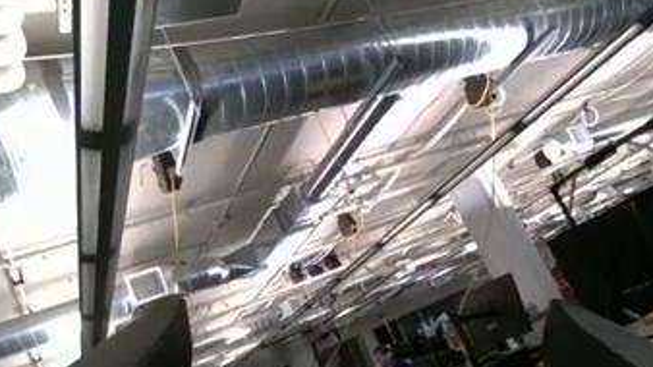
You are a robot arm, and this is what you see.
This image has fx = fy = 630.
Which is farther away in this picture, the point at [352, 37] or the point at [109, 151]?
point at [352, 37]
i need the depth for the point at [26, 64]
Give it in centimeters.
238
Give me the direct distance from the point at [364, 82] to the point at [352, 37]. Give it in centimeters.
21
Can you tell me which is farther away, the point at [64, 118] or the point at [364, 82]?
point at [364, 82]
In three-dimensional space, how far apart are the point at [26, 64] and the point at [109, 151] (centimeters)?
53
depth of the point at [84, 196]
Give it in centimeters.
253
Depth reading at the point at [47, 0] (centimeters)?
221
